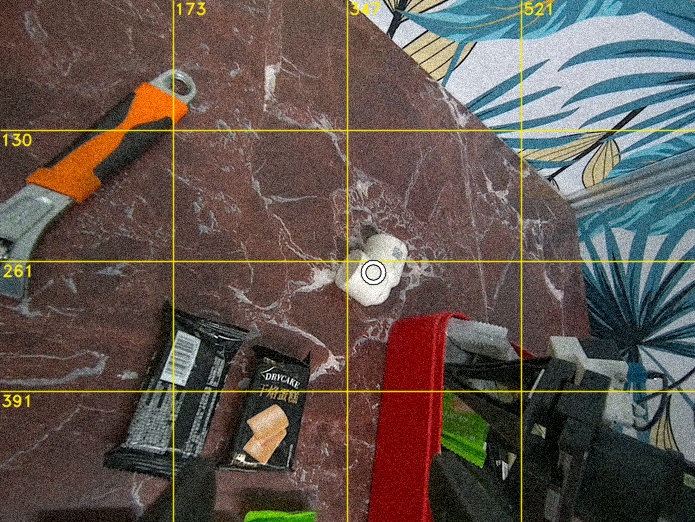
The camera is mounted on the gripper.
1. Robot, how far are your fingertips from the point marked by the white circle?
Distance from the fingertips to the point marked by the white circle: 19.3 cm.
